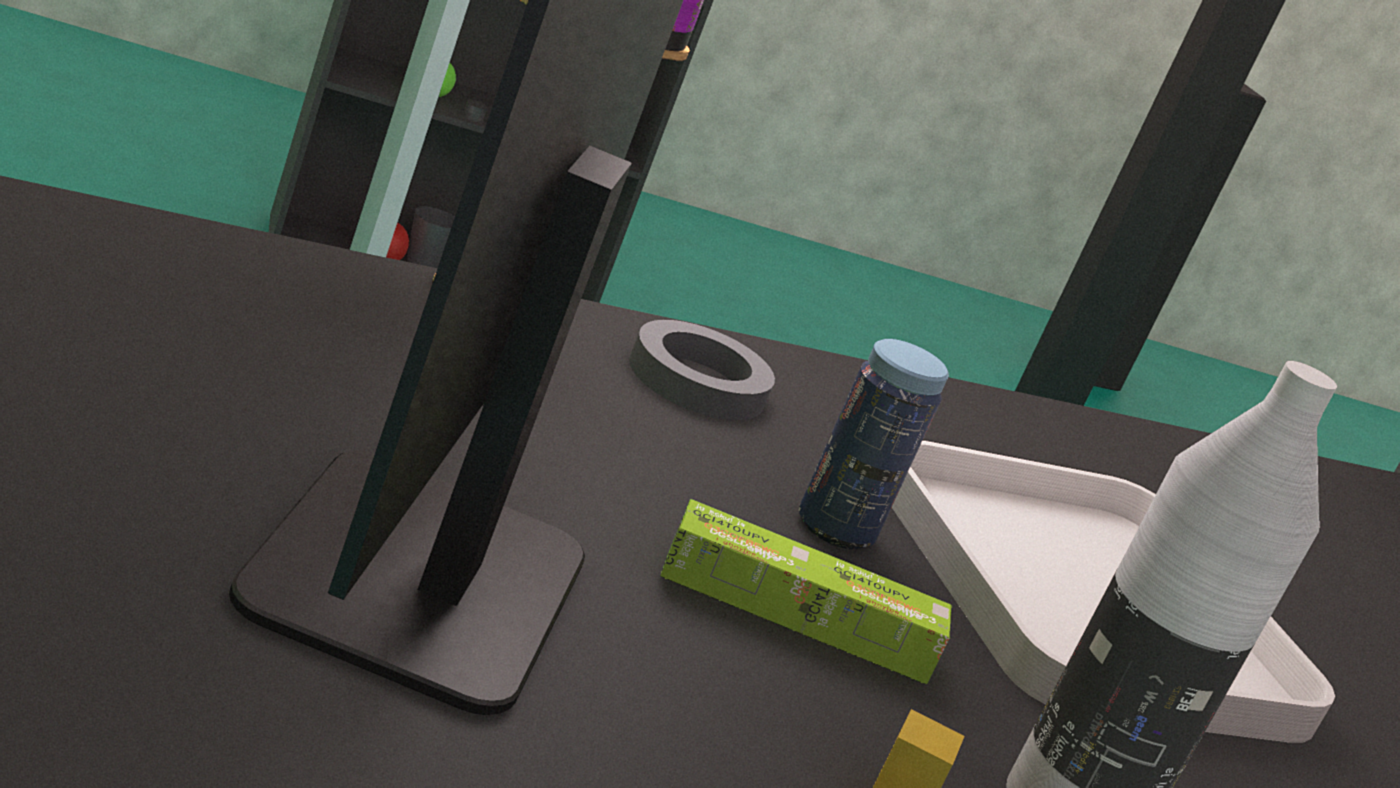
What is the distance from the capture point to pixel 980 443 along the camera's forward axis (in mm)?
1697

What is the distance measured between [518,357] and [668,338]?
0.51 m

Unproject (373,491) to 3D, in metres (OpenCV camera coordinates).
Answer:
(-0.143, 0.043, 0.880)

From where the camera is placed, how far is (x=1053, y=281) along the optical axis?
429.9cm

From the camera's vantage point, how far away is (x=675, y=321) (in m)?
1.63

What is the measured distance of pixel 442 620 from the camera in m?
1.14

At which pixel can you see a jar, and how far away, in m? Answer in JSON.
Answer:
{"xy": [873, 444], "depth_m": 1.389}

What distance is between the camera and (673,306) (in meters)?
3.56

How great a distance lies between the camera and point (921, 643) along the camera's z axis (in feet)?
4.23

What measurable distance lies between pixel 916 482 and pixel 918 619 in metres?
0.22

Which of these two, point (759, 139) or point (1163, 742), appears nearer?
point (1163, 742)

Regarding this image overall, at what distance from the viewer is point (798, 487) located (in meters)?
1.49

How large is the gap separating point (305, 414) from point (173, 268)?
19.7cm

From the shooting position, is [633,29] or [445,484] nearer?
[633,29]

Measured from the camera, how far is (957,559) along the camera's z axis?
1427 millimetres

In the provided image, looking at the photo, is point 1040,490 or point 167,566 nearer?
point 167,566

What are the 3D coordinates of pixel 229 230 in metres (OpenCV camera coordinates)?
(-0.358, -0.124, 1.530)

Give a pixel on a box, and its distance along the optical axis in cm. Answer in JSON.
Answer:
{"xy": [808, 591], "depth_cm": 128.6}

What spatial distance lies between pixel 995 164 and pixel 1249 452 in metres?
3.10
